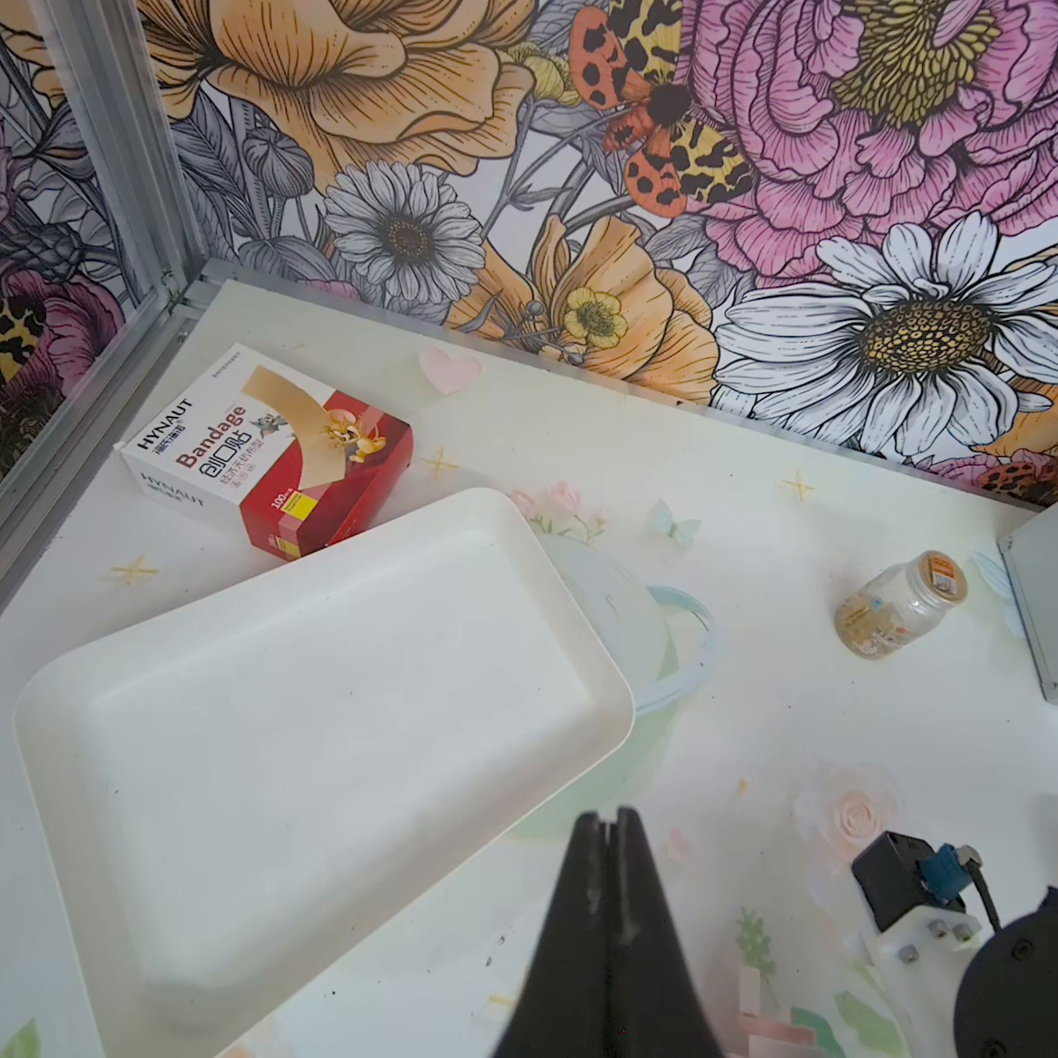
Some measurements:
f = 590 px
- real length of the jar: 10.2 centimetres
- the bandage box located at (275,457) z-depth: 37.5 centimetres
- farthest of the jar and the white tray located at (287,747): The jar
